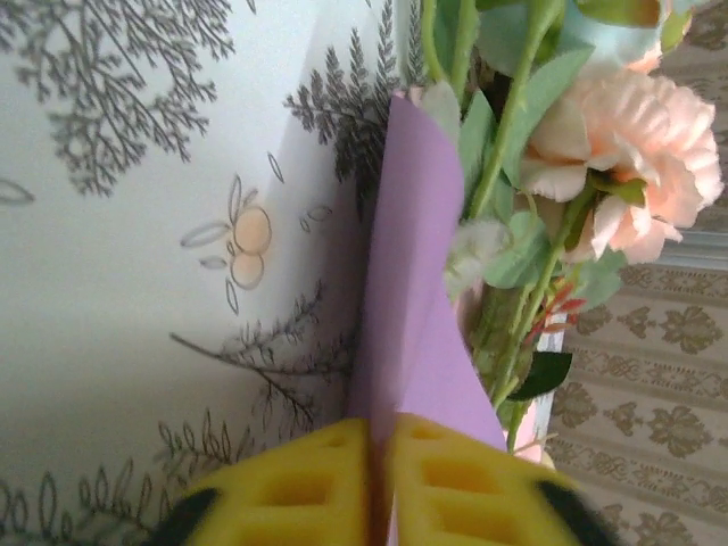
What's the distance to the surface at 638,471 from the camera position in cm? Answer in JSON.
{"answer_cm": 60.8}
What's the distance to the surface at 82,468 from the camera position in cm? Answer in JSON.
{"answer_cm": 6.5}
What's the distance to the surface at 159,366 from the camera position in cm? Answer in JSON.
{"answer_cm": 7.4}
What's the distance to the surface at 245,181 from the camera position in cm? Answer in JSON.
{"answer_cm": 8.5}
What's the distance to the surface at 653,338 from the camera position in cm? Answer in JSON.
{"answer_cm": 63.9}
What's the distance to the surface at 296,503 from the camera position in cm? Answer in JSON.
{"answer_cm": 7.1}
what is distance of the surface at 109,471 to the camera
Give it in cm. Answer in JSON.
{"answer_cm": 6.8}
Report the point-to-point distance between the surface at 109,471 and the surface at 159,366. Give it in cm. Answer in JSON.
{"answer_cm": 1.7}
